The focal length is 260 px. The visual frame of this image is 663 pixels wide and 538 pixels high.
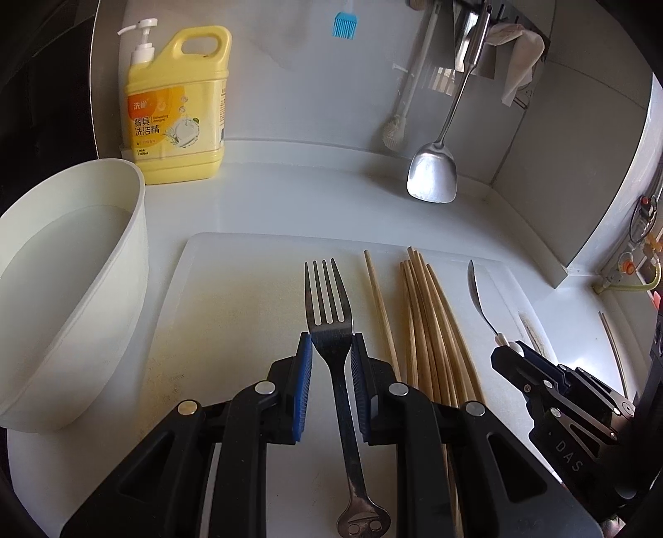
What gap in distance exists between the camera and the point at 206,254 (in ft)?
0.661

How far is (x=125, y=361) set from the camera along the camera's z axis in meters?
0.129

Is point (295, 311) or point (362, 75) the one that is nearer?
point (295, 311)

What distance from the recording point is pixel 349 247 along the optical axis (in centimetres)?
24.2

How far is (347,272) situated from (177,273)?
144mm

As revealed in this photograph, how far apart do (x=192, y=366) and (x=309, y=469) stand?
0.094m

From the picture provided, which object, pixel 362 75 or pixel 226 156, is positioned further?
pixel 226 156

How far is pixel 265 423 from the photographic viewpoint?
0.064 m

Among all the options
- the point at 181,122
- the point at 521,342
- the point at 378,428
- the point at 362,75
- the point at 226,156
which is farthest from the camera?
the point at 226,156

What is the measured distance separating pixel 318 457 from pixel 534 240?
0.494m

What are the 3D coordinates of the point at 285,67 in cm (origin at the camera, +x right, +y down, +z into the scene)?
(-6.6, -29.9, 26.6)

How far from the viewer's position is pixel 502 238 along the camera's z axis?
376 millimetres

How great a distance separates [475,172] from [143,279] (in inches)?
22.74

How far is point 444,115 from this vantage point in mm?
344

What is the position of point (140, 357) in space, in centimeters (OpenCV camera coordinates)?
(-13.5, 5.7, 13.5)

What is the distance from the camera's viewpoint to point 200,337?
0.498 ft

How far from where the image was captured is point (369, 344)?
175 millimetres

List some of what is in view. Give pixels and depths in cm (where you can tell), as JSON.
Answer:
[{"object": "blue silicone brush", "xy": [343, 25]}, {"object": "white basin", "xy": [70, 289]}, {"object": "white cutting board", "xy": [232, 298], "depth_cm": 17.8}, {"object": "steel spatula", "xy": [433, 174], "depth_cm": 34.5}, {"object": "yellow detergent bottle", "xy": [178, 108], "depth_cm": 21.1}, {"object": "steel fork", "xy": [332, 339], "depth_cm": 11.6}]
